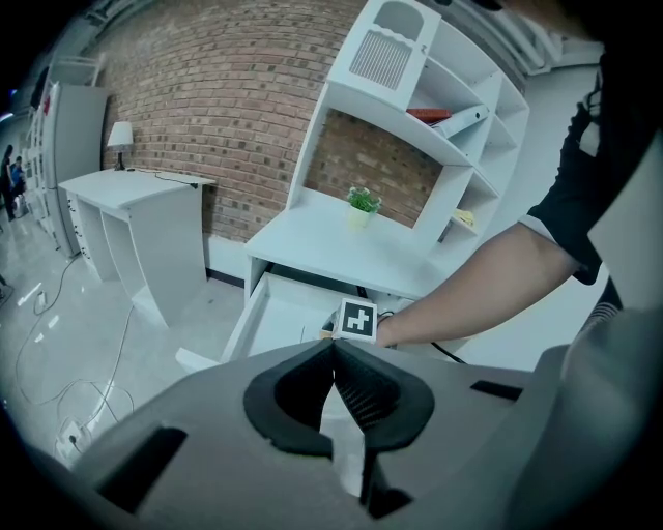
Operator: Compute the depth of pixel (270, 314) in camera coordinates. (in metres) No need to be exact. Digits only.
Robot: 0.41
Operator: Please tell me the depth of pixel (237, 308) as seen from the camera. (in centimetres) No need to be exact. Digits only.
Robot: 97
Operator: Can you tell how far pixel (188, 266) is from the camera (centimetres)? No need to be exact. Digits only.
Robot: 75
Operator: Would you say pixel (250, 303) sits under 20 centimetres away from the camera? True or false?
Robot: false
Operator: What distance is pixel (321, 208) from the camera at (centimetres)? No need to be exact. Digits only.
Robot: 82
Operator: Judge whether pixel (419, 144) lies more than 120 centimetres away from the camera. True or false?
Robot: false
